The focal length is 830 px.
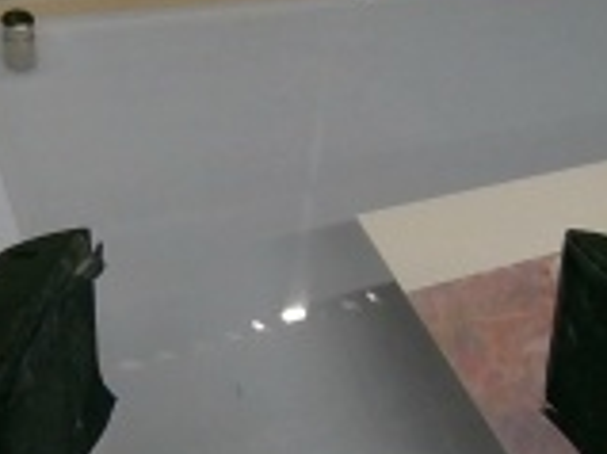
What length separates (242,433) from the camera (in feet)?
0.54

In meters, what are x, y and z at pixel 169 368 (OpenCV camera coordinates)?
(-0.028, 0.030, 0.172)

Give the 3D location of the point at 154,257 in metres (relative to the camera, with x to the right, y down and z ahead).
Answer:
(-0.034, 0.007, 0.187)

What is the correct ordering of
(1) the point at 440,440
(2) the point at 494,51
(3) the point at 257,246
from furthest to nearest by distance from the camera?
(2) the point at 494,51, (3) the point at 257,246, (1) the point at 440,440

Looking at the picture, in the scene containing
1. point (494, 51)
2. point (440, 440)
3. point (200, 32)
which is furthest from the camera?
point (494, 51)

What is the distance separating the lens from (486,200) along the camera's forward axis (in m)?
0.19

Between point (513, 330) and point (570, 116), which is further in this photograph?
point (570, 116)

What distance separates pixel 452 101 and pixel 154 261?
10.4 cm

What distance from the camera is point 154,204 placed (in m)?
0.20

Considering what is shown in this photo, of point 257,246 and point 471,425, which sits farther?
point 257,246

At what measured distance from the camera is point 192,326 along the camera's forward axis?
0.18 m

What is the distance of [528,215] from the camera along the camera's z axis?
0.19 metres

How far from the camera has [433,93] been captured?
0.24m

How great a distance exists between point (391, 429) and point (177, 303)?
0.06 m

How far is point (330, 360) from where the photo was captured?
7.04 inches

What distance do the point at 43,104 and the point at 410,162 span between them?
0.10 meters

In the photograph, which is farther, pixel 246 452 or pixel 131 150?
pixel 131 150

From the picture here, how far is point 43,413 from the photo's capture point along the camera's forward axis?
0.08m

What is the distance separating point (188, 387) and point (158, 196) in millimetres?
50

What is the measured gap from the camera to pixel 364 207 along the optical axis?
0.21 metres

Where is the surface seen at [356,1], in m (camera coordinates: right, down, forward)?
(0.016, -0.068, 0.256)

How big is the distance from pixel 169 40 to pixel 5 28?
0.139 feet

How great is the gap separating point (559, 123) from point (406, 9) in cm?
5.8
